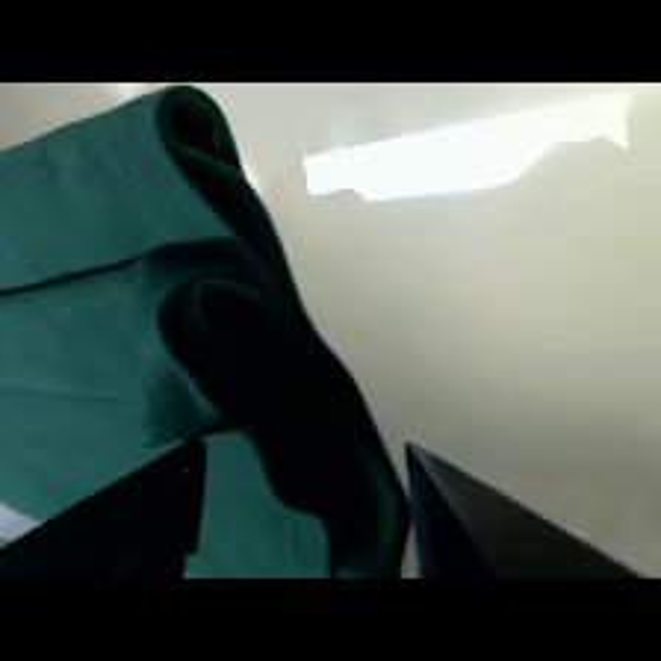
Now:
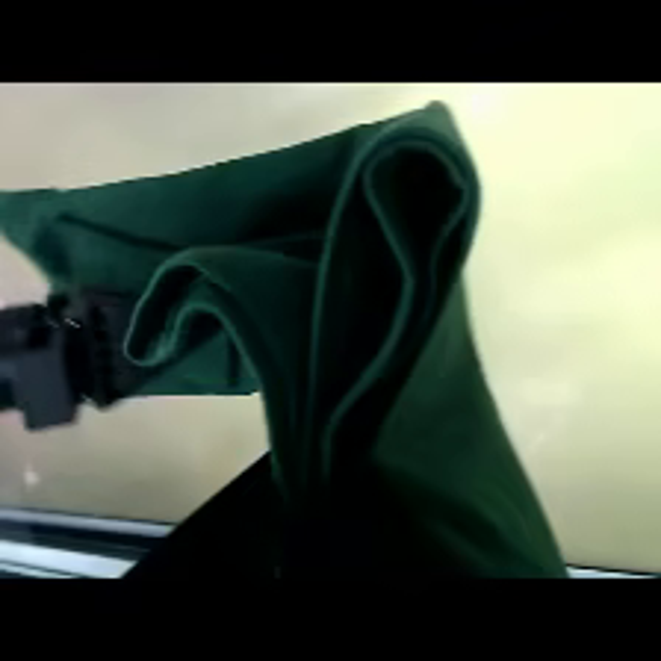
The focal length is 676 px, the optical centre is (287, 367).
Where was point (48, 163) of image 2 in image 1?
out of view
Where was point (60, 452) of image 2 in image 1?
out of view
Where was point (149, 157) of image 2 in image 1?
out of view
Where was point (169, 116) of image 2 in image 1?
out of view
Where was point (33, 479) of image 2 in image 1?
out of view
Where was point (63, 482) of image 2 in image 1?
out of view
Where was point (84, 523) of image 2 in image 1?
out of view
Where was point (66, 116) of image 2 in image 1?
out of view
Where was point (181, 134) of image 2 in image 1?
out of view
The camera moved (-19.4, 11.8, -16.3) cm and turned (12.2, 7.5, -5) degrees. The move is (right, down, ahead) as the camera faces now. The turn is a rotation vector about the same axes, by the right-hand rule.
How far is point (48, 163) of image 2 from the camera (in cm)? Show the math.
Same point in image 1: out of view, so can't triangulate
Estimated depth: about 55.8 cm
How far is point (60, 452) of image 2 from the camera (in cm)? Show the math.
Same point in image 1: out of view, so can't triangulate
Estimated depth: about 67.6 cm
